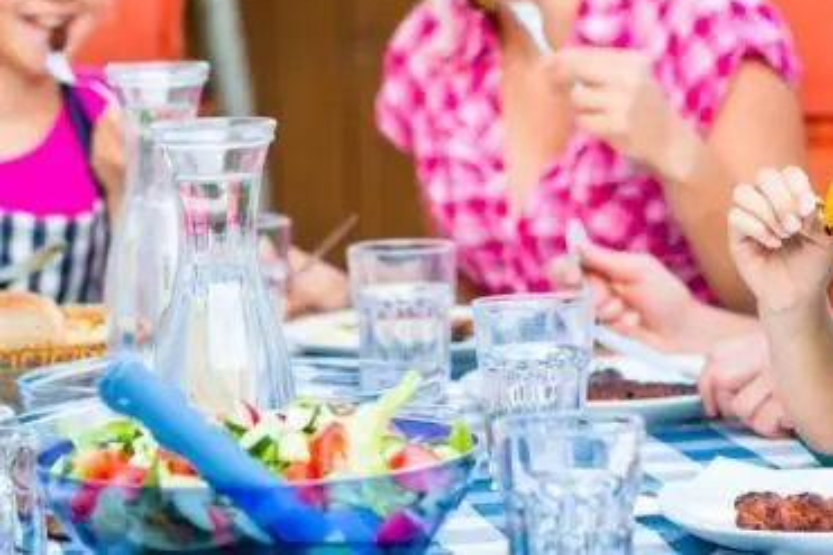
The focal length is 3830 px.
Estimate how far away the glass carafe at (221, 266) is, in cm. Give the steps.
Edges: (202, 118), (224, 416)
True size ≈ 16.8 cm
Size in the image = √((224 − 202)² + (416 − 118)²) = 299 px
Depth = focal length × true size / size in the image = 3830 × 16.8 / 299 = 215.2 cm
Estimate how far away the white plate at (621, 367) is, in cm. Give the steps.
Edges: (461, 376), (704, 409)
True size ≈ 15.7 cm
Size in the image = √((704 − 461)² + (409 − 376)²) = 245 px
Depth = focal length × true size / size in the image = 3830 × 15.7 / 245 = 245.4 cm
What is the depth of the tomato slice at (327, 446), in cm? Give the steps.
Edges: (328, 423), (328, 475)
True size ≈ 2.7 cm
Size in the image = 475 − 423 = 52 px
Depth = focal length × true size / size in the image = 3830 × 2.7 / 52 = 198.9 cm
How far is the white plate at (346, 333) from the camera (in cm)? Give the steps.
Edges: (284, 332), (471, 326)
True size ≈ 13.4 cm
Size in the image = √((471 − 284)² + (332 − 326)²) = 187 px
Depth = focal length × true size / size in the image = 3830 × 13.4 / 187 = 274.4 cm
